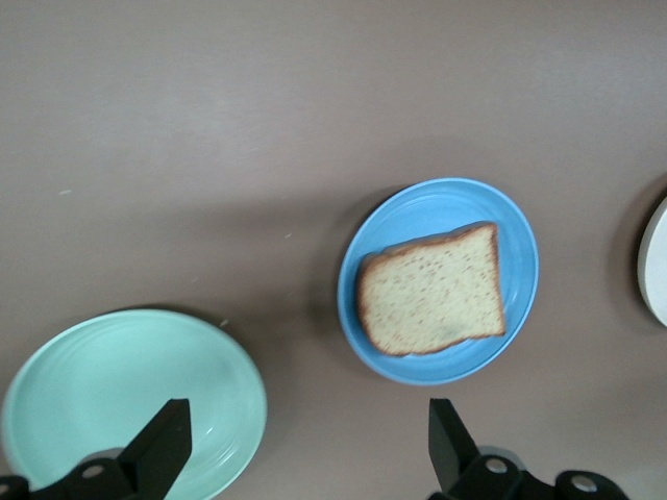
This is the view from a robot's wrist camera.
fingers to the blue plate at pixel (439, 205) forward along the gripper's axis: 0.212m.
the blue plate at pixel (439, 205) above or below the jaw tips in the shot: Above.
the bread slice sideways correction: Right by 0.095m.
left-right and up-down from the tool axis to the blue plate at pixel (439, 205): Right by 0.103m; up by 0.088m.
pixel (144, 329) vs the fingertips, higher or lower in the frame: Higher.
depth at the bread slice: 0.370m.
